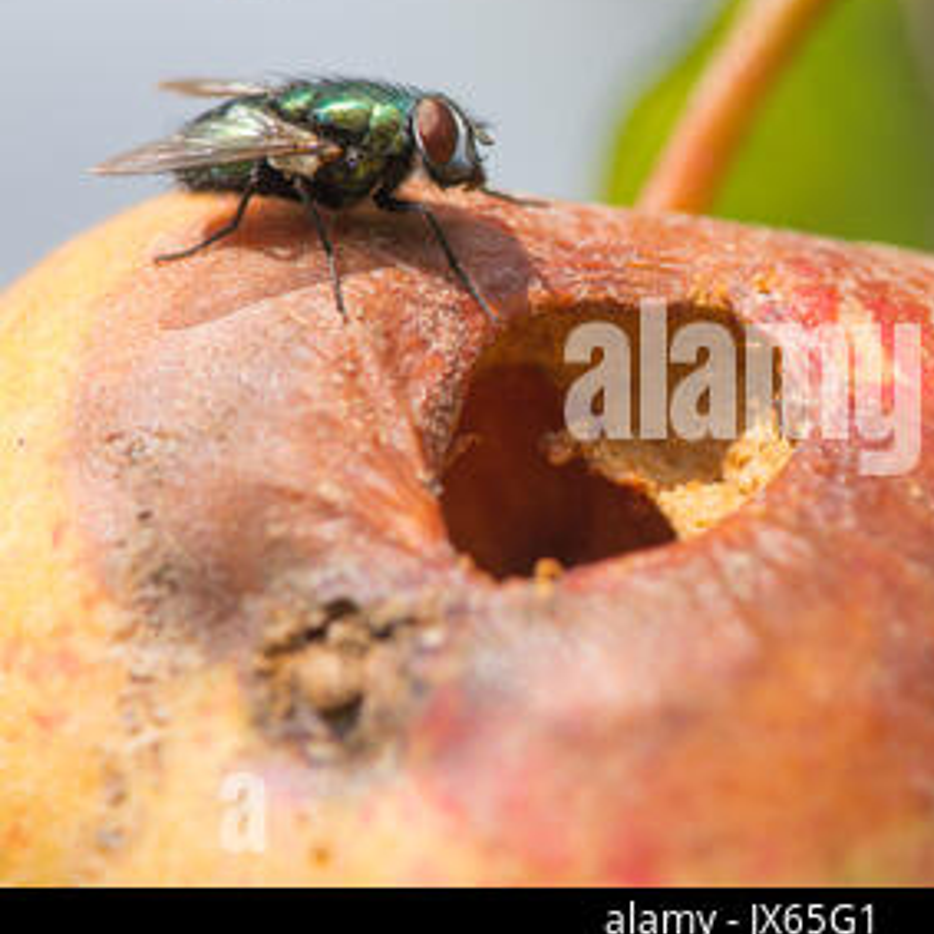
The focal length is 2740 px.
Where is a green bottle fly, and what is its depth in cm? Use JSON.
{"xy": [318, 153], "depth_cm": 6.8}
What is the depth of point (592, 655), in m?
0.06
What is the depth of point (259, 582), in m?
0.06
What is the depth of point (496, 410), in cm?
7.0
